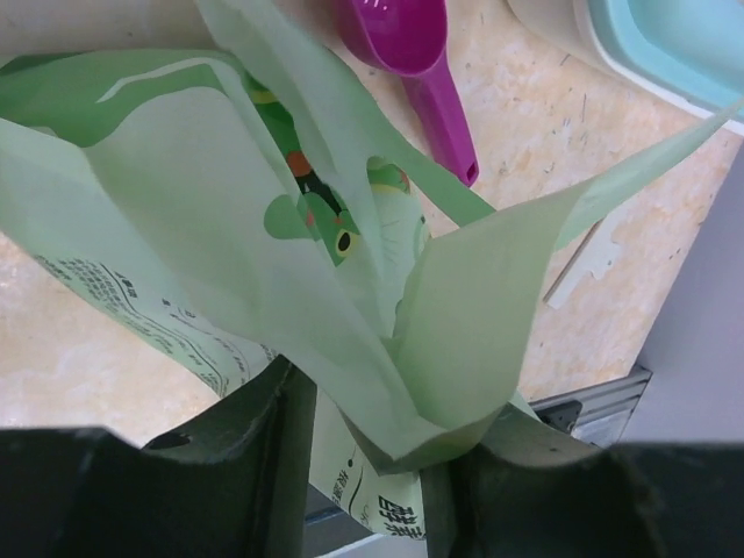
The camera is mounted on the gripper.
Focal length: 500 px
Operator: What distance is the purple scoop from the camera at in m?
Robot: 0.269 metres.
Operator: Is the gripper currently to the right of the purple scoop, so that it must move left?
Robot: No.
